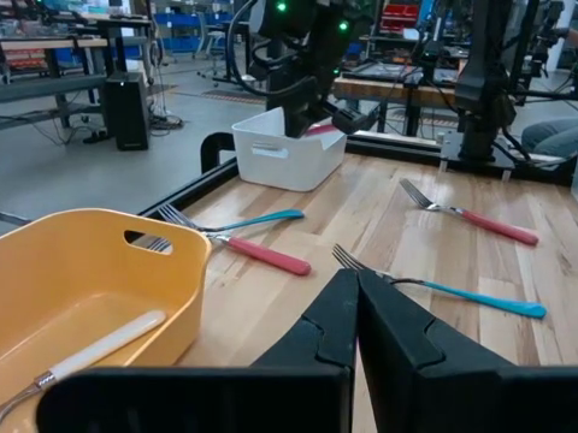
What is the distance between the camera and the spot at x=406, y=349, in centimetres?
6.2 centimetres from the camera.
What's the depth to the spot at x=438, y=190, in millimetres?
It's roughly 589 millimetres from the lens.
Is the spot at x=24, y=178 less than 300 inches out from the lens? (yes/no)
Yes
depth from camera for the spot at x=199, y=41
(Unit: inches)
The camera is 196.2 inches from the spot at x=199, y=41.
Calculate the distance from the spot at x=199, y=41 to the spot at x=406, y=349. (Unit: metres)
Somewhere around 5.511 metres.
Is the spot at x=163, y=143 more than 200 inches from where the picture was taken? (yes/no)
No
